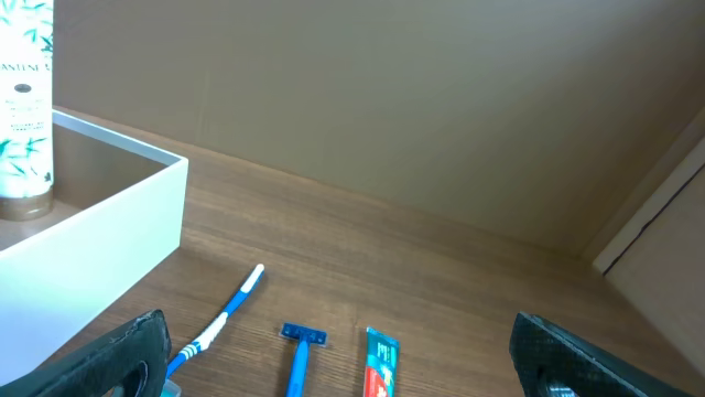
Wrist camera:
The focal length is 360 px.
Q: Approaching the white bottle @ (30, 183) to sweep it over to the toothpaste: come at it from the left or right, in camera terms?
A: Left
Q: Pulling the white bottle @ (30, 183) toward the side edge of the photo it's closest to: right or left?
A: Left
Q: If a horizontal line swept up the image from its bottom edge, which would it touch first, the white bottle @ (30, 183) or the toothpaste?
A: The toothpaste
